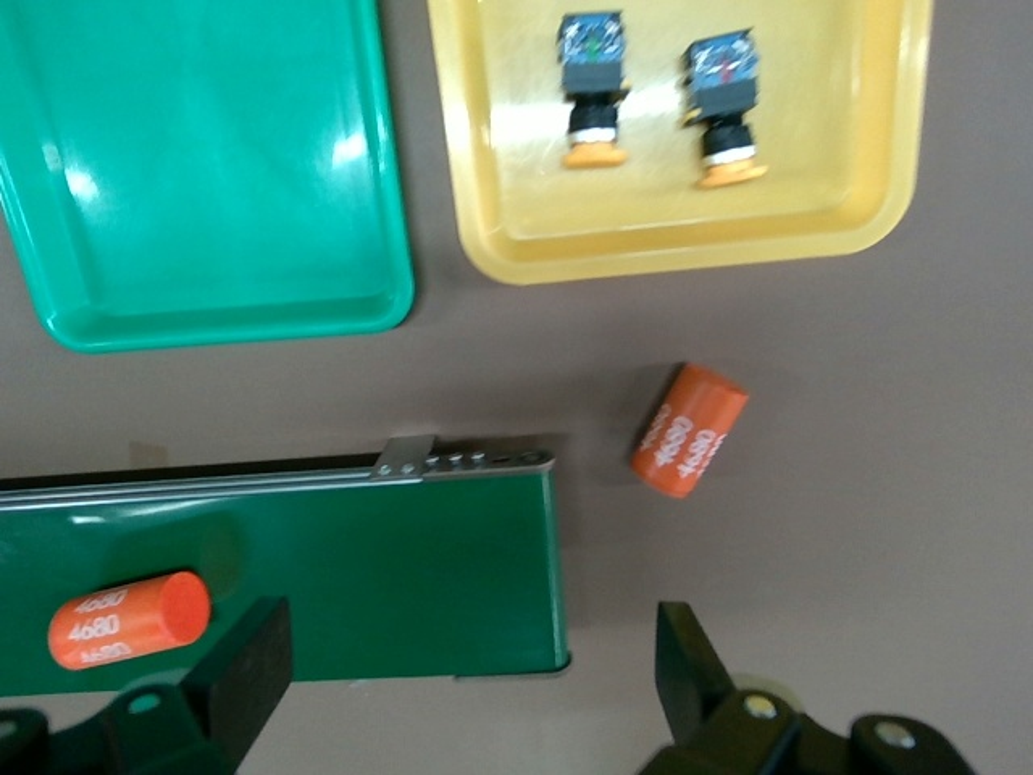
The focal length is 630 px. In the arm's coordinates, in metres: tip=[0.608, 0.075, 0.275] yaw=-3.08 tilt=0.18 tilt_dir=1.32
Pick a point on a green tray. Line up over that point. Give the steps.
Green tray: at (199, 168)
Where the gripper would land: (523, 363)
Error right in the picture ≈ -0.206 m
Error up in the picture ≈ 0.129 m
Picture right, in the arm's axes = (cos(yaw), sin(yaw)) = (cos(-3.08), sin(-3.08)) = (-0.998, -0.062)
Picture up, in the arm's axes = (-sin(yaw), cos(yaw)) = (0.062, -0.998)
Move = error right · picture right + error up · picture up = -0.206 · (-0.998, -0.062) + 0.129 · (0.062, -0.998) = (0.214, -0.116) m
Target = tip + move = (0.608, 0.075) + (0.214, -0.116) = (0.822, -0.041) m
Distance to move = √(0.214² + (-0.116)²) = 0.243 m
Lined up already (within 0.02 m)? 0.243 ≥ 0.02, so no
